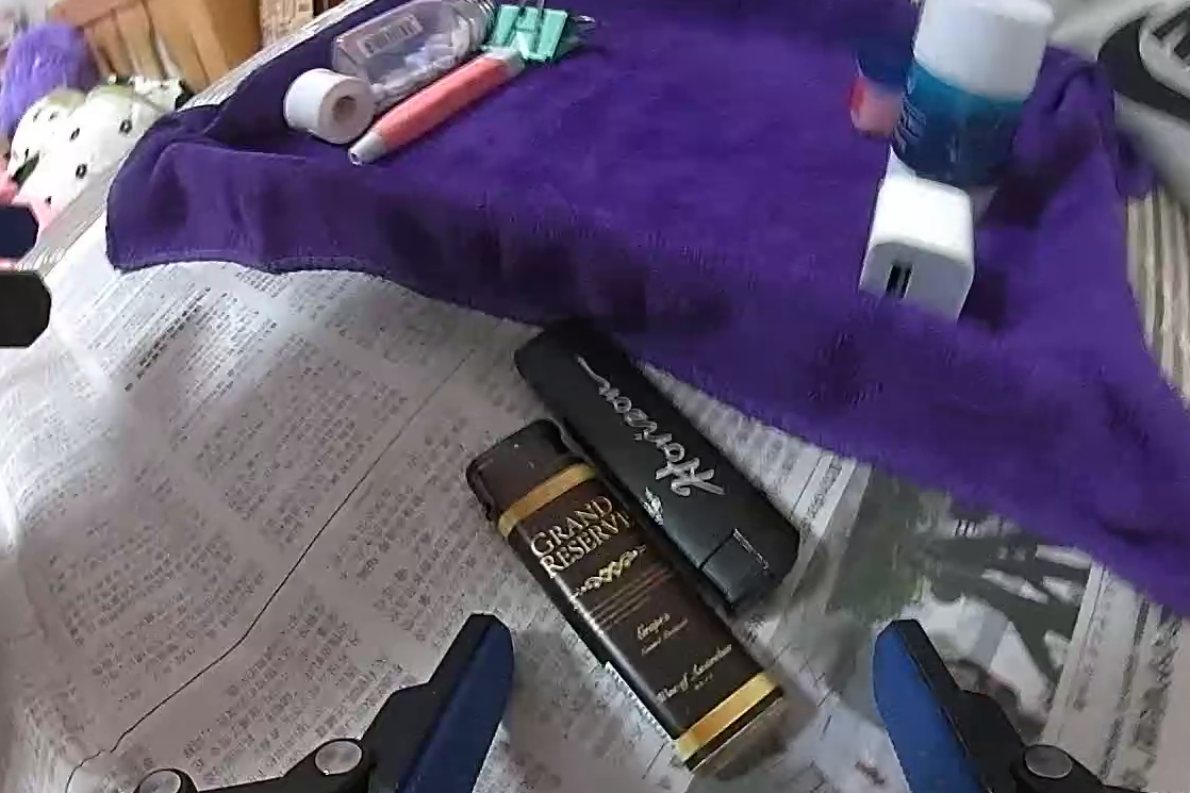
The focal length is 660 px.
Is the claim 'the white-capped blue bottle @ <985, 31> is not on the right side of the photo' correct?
no
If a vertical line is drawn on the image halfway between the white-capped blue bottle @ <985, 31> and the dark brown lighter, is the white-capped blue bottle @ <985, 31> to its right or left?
right
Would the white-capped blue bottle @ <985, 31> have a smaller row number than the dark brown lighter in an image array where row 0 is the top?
yes
